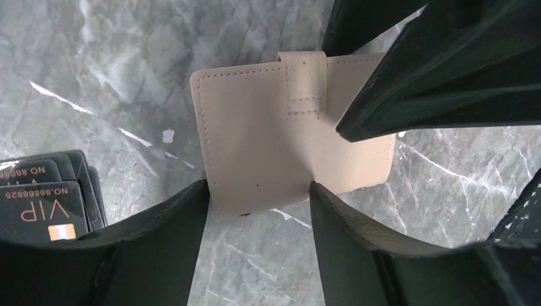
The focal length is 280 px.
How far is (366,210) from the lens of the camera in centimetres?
18.7

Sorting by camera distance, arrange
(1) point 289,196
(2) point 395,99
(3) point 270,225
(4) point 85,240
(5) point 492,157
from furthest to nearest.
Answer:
(5) point 492,157, (3) point 270,225, (1) point 289,196, (2) point 395,99, (4) point 85,240

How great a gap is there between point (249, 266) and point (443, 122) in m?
0.135

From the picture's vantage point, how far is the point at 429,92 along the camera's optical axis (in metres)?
0.090

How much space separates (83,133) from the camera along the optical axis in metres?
0.131

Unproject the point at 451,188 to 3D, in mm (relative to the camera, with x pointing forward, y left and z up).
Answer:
(202, -134, -25)

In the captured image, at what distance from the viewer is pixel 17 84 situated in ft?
0.393

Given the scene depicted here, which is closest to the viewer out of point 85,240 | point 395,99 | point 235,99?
point 85,240

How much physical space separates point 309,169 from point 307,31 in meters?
0.073

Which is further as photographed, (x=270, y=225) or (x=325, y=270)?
(x=270, y=225)

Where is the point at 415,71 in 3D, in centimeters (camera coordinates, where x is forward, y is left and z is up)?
(7.6, -4.0, 2.3)

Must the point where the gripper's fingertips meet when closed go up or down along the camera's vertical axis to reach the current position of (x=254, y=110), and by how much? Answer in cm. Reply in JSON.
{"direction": "up", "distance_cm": 3.8}

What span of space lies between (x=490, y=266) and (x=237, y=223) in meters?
0.143

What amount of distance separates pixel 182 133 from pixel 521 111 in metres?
0.139

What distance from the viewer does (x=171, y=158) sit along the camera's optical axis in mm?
145

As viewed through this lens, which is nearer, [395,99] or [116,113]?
[395,99]

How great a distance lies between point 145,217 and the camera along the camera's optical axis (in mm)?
91

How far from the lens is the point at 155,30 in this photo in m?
0.128

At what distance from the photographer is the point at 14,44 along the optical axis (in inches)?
4.57

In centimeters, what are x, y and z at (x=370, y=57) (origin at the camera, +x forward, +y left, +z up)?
(13.7, -5.0, 4.8)

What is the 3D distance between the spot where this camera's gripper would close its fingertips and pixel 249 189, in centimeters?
0.8

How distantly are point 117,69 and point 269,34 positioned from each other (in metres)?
0.076

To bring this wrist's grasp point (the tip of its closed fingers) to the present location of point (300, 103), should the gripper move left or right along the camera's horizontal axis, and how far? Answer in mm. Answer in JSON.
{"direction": "right", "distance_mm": 21}

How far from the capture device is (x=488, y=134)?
19.7 centimetres

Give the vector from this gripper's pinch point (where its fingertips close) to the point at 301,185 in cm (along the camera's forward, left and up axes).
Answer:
(0.1, -2.3, 0.1)

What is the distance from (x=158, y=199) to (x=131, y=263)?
87 millimetres

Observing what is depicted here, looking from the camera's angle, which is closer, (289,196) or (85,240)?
(85,240)
